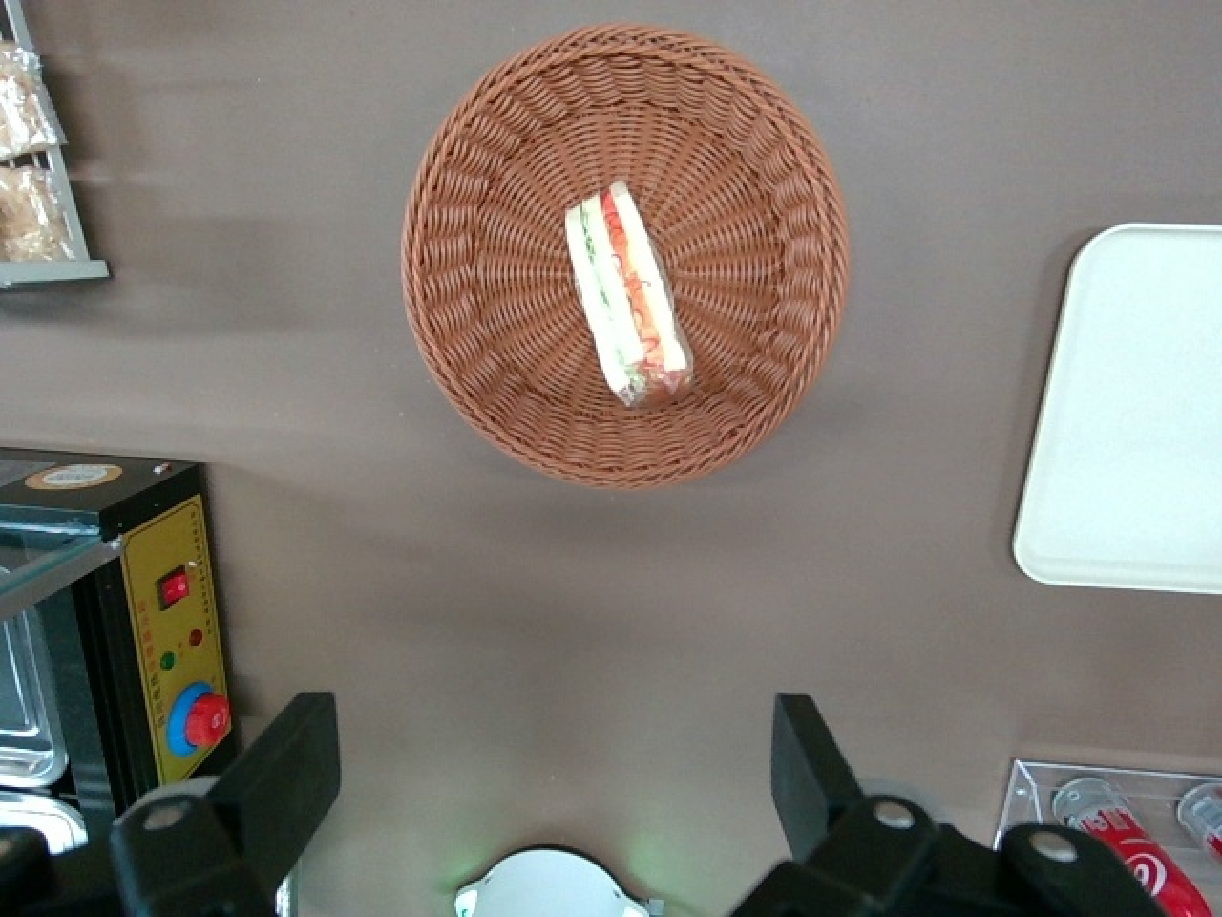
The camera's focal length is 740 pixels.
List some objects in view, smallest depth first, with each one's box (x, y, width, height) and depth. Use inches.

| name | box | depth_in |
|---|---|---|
| packaged bread | [565, 181, 128, 228] | 16.9 |
| brown wicker basket | [403, 25, 445, 464] | 19.6 |
| black toaster oven | [0, 449, 237, 401] | 20.7 |
| white tray | [1014, 224, 208, 370] | 21.5 |
| red soda can | [1052, 778, 159, 139] | 23.8 |

